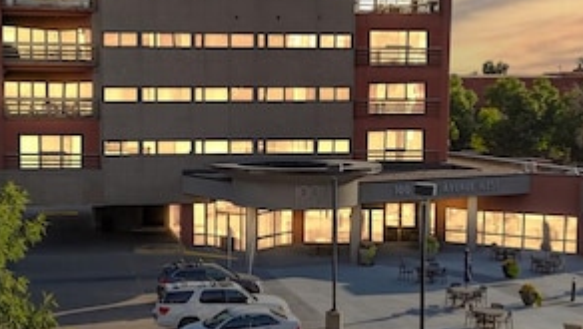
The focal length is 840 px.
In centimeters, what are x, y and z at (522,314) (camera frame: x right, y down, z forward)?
(867, 569, 3277)

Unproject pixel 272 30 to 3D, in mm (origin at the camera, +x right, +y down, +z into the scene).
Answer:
(-1167, -7778, 49599)

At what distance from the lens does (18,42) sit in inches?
1879

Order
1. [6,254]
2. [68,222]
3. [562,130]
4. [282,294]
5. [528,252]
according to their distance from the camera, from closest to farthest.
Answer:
[6,254] → [282,294] → [528,252] → [68,222] → [562,130]

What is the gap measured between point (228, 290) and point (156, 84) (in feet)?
71.7

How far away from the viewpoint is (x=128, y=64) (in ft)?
156

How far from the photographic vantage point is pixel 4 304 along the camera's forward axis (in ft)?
34.3

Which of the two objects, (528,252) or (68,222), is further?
(68,222)

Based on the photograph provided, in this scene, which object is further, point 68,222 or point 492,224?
point 68,222

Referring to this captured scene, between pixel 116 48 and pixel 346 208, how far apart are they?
15.8 metres

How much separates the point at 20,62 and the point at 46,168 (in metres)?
6.08

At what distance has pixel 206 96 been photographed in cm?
4905

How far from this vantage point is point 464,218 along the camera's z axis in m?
49.0

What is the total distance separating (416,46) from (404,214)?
1105cm

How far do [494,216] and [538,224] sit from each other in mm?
2366

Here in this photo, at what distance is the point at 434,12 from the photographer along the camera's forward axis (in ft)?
173

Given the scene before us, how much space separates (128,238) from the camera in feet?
166

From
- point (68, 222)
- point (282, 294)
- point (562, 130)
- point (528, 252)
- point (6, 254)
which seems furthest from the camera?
point (562, 130)

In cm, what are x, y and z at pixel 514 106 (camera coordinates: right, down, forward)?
(2054, -533, 8138)

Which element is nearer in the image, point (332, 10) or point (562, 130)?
point (332, 10)

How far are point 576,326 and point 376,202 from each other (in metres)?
20.8

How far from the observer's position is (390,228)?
48.7 metres

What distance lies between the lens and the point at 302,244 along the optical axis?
4751 cm
